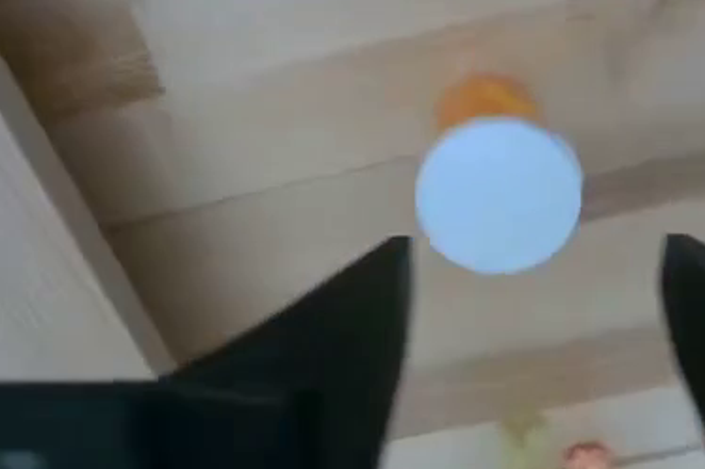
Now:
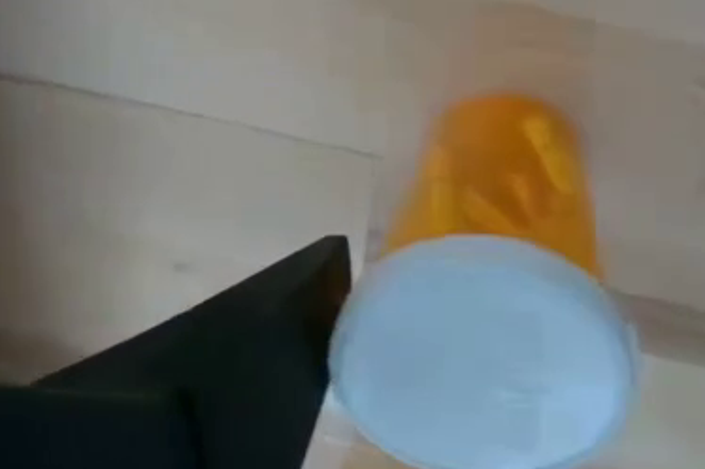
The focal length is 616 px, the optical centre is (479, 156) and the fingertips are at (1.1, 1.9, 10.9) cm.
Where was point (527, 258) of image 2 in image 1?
[500, 128]
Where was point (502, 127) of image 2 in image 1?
[473, 99]
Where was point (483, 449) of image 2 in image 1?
[517, 239]
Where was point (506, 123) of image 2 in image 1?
[475, 96]
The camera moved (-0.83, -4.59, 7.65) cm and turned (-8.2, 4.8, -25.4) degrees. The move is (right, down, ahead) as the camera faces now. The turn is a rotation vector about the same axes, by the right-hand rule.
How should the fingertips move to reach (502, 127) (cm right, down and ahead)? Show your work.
Match in image 1: (473, 99)
Lens distortion: small
Without the rotation = (473, 99) rotated by (8.2, -4.8, 25.4) degrees = (467, 2)
Disparity in y = 2 - 127 = -125 px
Pixels from centre = 2 - 156 = -154 px
Depth = (focal length * move down - pixels from centre * move ahead) / disparity = (616 * (-4.59) - (-154) * 7.65) / (-125) = (-2827.44 - (-1178.1)) / (-125) = -1649.34 / (-125) = 13.2 cm
Right of the camera = (x - centre x) * depth / focal length = (502 - 479) * 13.2 / 616 = 0.5 cm
Down from the camera = (y - centre y) * depth / focal length = (127 - 156) * 13.2 / 616 = -0.6 cm
Offset = (right, down, depth) - fingertips = (0.5, -0.6, 13.2) - (1.1, 1.9, 10.9) = (-0.6, -2.5, 2.3) cm
If I closed now, would that point be between the fingertips? no
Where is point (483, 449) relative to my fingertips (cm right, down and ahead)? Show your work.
Match in image 1: (517, 239)
Lens distortion: small
Without the rotation = (517, 239) rotated by (8.2, -4.8, 25.4) degrees = (447, 150)
Disparity in y = 150 - 449 = -299 px
Pixels from centre = 150 - 156 = -6 px
Depth = (focal length * move down - pixels from centre * move ahead) / disparity = (616 * (-4.59) - (-6) * 7.65) / (-299) = (-2827.44 - (-45.9)) / (-299) = -2781.54 / (-299) = 9.3 cm
Right of the camera = (x - centre x) * depth / focal length = (483 - 479) * 9.3 / 616 = 0.1 cm
Down from the camera = (y - centre y) * depth / focal length = (449 - 156) * 9.3 / 616 = 4.4 cm
Offset = (right, down, depth) - fingertips = (0.1, 4.4, 9.3) - (1.1, 1.9, 10.9) = (-1.0, 2.5, -1.6) cm
If I closed now, would that point be between the fingertips? no
